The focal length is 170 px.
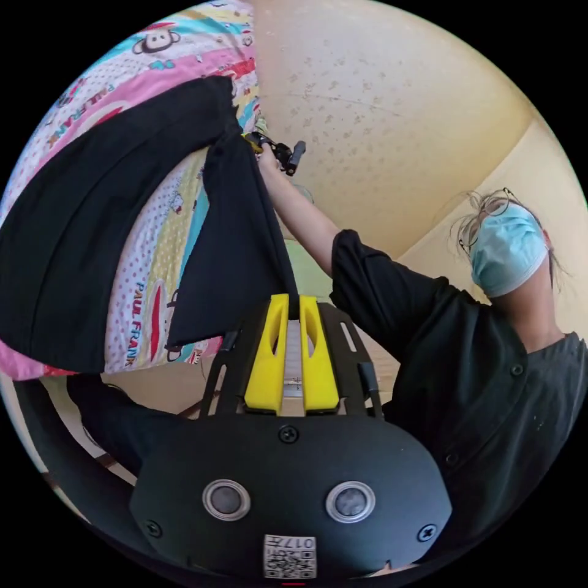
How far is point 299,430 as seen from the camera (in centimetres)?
4.8

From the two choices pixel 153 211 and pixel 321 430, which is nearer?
pixel 321 430

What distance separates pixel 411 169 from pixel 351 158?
0.67 m

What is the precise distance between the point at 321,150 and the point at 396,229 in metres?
1.66

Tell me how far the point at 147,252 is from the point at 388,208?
8.032 ft

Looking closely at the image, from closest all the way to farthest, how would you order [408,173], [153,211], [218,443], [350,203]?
[218,443] < [153,211] < [408,173] < [350,203]

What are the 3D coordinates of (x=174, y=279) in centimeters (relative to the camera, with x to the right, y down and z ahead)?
(-35.0, -6.1, 42.2)

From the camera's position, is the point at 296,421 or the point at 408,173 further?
the point at 408,173

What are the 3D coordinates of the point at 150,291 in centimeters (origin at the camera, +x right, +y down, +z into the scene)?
(-34.5, -2.3, 32.0)

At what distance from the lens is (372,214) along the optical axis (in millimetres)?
2036

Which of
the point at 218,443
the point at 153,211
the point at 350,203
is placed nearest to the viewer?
the point at 218,443

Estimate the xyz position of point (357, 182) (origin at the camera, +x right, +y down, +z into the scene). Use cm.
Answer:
(66.7, -130.1, 157.0)

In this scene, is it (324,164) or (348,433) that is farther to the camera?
(324,164)

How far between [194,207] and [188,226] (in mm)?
79

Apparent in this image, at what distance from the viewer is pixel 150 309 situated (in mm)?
321

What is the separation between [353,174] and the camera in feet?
4.84

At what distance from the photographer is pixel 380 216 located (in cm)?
204.1

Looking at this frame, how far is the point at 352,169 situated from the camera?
1.42 metres

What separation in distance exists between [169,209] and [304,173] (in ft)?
5.44

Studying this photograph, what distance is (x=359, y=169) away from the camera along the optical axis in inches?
55.43

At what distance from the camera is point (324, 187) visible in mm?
1696

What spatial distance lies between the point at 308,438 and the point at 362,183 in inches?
85.07

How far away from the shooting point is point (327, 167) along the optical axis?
56.43 inches
